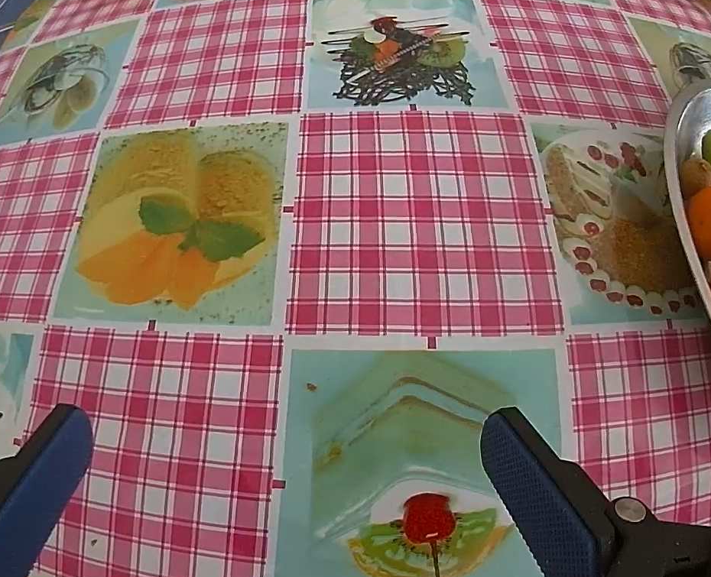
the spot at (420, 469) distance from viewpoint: 0.169 m
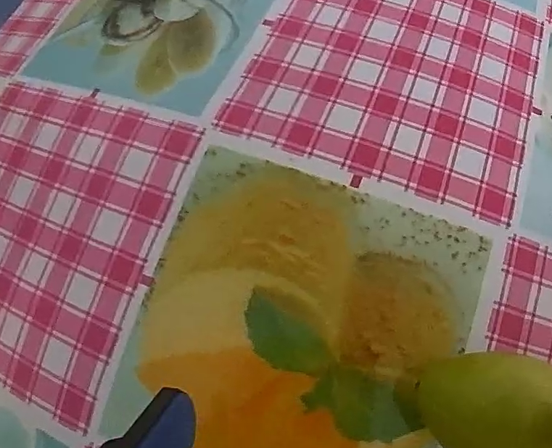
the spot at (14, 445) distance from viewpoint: 0.135 m
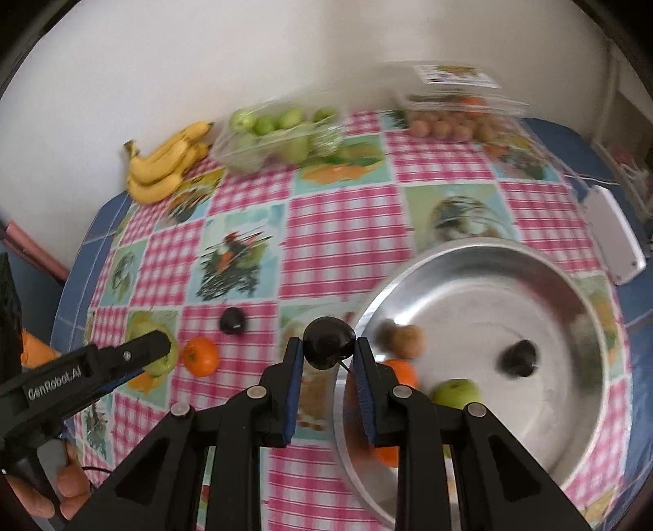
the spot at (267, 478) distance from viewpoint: 0.152 m
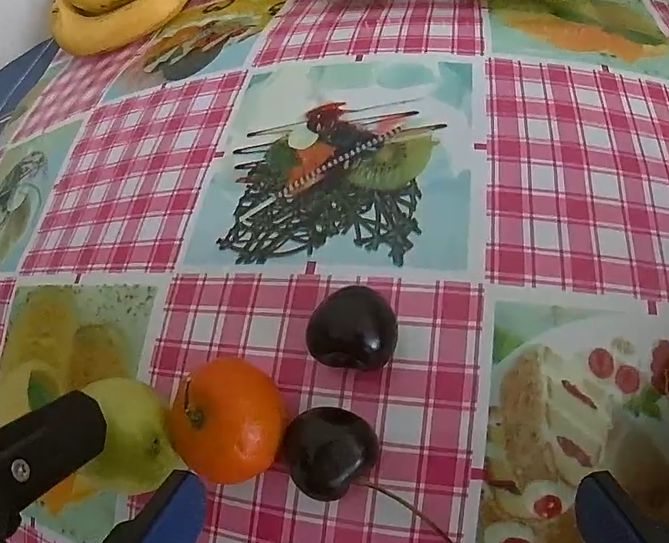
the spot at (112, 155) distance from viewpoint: 0.224 m
